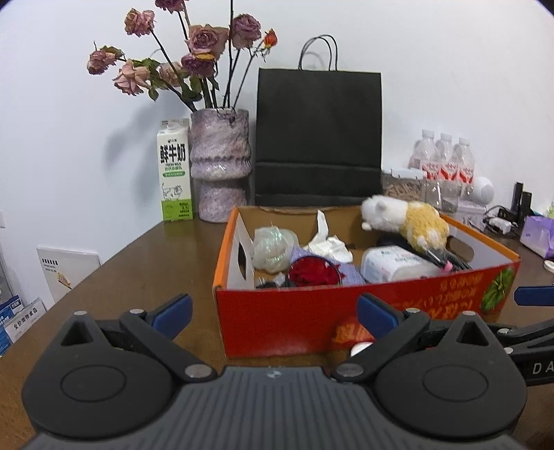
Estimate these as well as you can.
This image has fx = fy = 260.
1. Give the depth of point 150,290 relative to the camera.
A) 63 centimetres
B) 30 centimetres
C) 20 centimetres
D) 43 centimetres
B
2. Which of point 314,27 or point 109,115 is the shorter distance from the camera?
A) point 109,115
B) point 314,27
B
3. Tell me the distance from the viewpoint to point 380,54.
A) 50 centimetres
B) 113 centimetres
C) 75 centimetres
A
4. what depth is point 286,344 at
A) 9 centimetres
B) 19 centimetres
B
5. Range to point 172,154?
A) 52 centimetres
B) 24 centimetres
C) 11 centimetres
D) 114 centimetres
A
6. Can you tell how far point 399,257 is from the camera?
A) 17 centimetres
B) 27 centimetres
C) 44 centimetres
B
